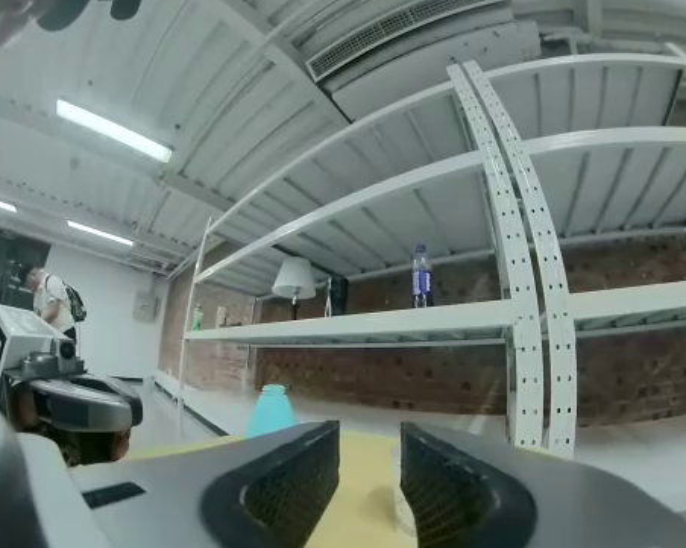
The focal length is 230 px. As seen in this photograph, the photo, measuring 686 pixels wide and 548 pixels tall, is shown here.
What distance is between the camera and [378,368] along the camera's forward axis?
117.3 centimetres

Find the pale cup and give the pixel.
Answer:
[401,507]

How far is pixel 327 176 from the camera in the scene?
3.943 ft

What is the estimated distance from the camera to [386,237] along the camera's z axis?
1.002 metres

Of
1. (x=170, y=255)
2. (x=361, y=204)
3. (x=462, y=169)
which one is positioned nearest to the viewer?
(x=462, y=169)

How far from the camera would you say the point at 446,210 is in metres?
0.769

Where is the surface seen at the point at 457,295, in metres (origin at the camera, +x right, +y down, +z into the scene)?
(0.563, 0.095, 1.040)

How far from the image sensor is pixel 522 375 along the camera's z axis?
0.314 m

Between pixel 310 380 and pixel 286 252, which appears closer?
pixel 286 252

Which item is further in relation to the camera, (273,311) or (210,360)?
(210,360)

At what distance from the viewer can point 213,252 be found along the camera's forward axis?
3.381 meters

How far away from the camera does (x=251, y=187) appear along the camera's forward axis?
107.40 inches

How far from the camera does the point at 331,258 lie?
1.236m

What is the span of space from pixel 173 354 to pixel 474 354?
469.9 centimetres

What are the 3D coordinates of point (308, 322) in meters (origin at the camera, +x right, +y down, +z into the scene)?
(-0.106, 0.146, 0.687)

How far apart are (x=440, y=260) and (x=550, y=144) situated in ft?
2.406

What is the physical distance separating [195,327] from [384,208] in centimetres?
145.5

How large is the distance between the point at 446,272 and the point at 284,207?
41.65 inches

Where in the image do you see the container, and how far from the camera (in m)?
(270, 410), 0.227 m
